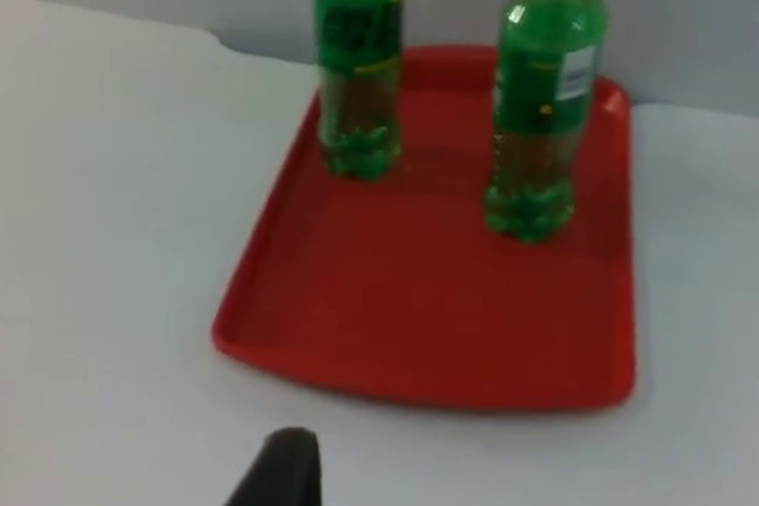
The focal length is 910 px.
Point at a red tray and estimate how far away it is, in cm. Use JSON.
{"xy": [373, 289], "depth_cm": 60.8}
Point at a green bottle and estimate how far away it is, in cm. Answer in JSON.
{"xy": [557, 15], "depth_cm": 53.8}
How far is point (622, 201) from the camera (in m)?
0.662
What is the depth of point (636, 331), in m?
0.577
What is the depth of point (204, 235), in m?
0.658
